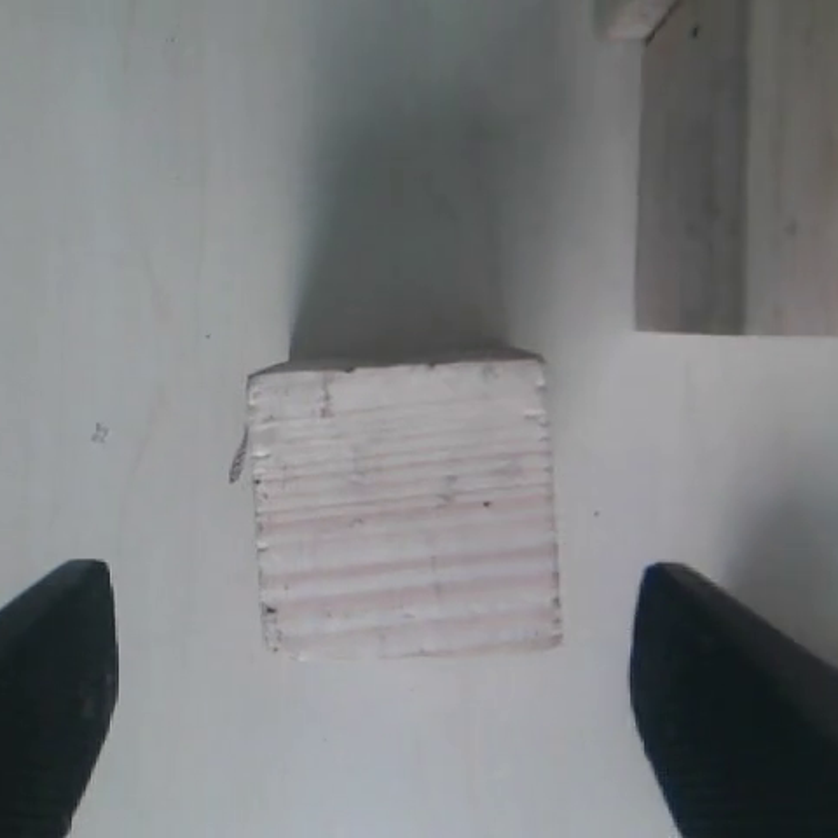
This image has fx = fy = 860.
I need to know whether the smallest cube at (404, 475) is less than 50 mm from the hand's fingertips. Yes
